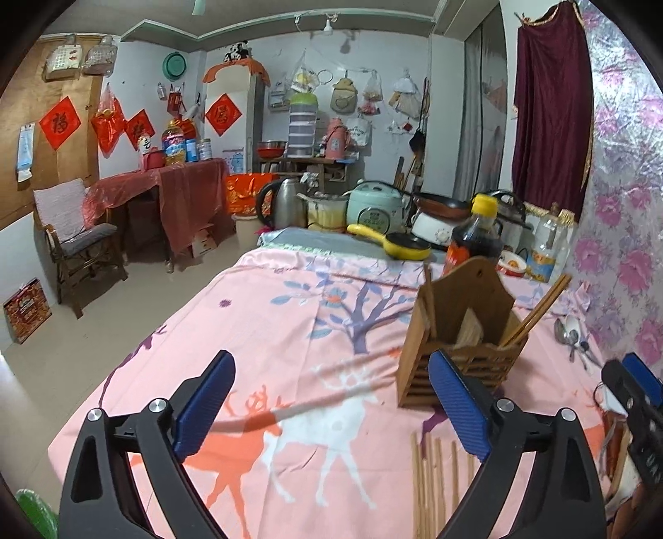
For this image, determine the depth of the yellow pan at (398, 246). Roughly is fine. Write numbers in words. seven hundred twenty-four millimetres
For this image, determine the depth of the slatted wooden utensil holder at (460, 331). Roughly is fine. Write numbers in words. two hundred ninety-one millimetres
For this image, determine the depth of the point at (321, 248). Roughly is fine. Write numbers in words. seven hundred seventy-two millimetres
For this image, determine the depth of the point at (419, 259). Roughly is fine. Write numbers in words. seven hundred twenty-six millimetres
For this image, determine the depth of the point at (321, 151). Roughly is fine. Write numbers in words. two thousand fifteen millimetres
For this image, determine the depth of the point at (295, 105). Roughly is fine. Write numbers in words. one thousand seven hundred thirty-six millimetres
When you look at this picture and think about how far things are from the camera, which would you say is nearer, the point at (432, 365) or the point at (334, 83)? the point at (432, 365)
